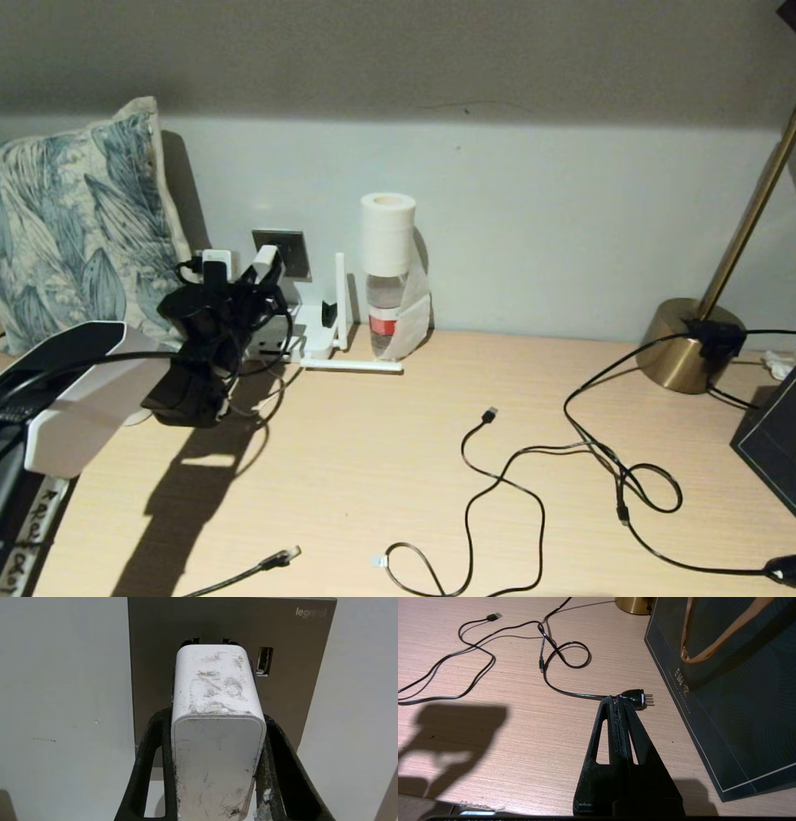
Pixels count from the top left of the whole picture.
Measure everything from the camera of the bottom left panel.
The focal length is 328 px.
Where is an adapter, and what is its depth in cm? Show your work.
Pixel: (216, 750)
Endpoints: (170, 736), (265, 736)
Span in pixels = 265 − 170 = 95 px
Physical span ≈ 3.0 cm
Distance from the camera = focal length × physical span ÷ span in pixels = 328 × 3.0 ÷ 95 = 10.4 cm
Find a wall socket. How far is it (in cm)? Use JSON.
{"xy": [289, 685], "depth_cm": 15.6}
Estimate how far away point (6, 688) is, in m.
0.160
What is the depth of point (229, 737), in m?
0.103
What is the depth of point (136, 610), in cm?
13.6
